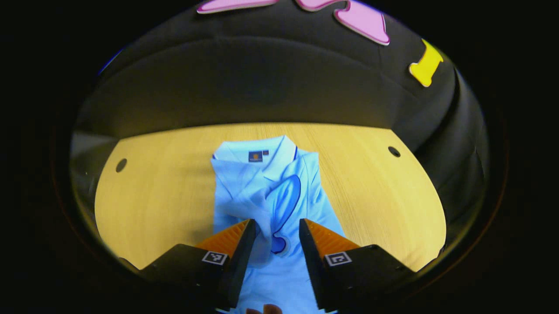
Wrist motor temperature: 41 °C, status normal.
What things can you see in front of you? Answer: A shirt, a wooden surface, dark material, coloured shapes and gripper fingers
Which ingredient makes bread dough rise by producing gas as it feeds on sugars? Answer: Yeast
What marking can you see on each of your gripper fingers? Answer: Each finger has a small white-outlined label with a character on it.
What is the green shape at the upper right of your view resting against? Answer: That shape is yellow, not green; it's against dark material.
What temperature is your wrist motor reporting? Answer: 41 °C
Could you estimate how far the point seen at column 166, row 183 is from the camera (centimetres)? Number only. Answer: 20.0
